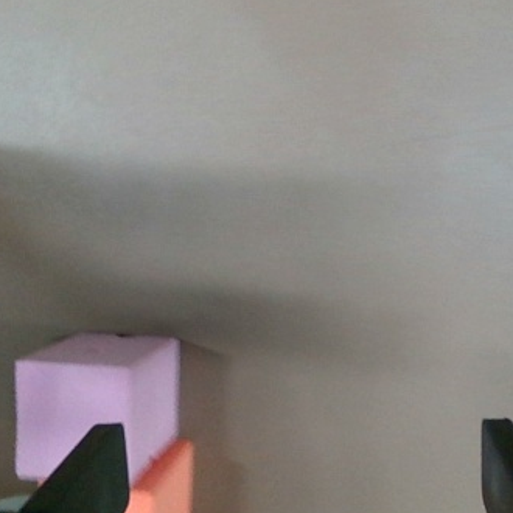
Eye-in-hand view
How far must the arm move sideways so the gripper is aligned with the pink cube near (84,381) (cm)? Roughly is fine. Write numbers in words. Eleven centimetres to the left.
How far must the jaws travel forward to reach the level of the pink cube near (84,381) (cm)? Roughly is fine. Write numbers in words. Twelve centimetres.
